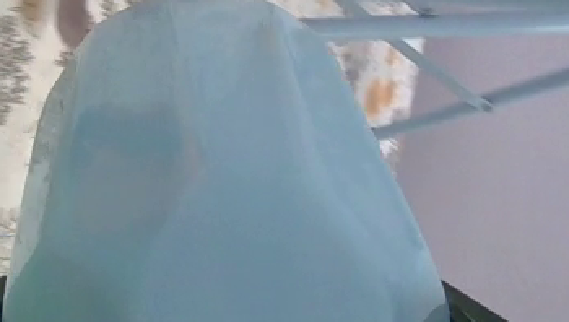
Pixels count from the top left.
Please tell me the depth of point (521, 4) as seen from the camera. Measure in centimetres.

40.5 cm

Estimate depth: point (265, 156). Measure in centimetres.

10.9 cm

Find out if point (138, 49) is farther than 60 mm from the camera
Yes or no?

yes

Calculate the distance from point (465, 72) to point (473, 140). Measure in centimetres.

8.0 cm

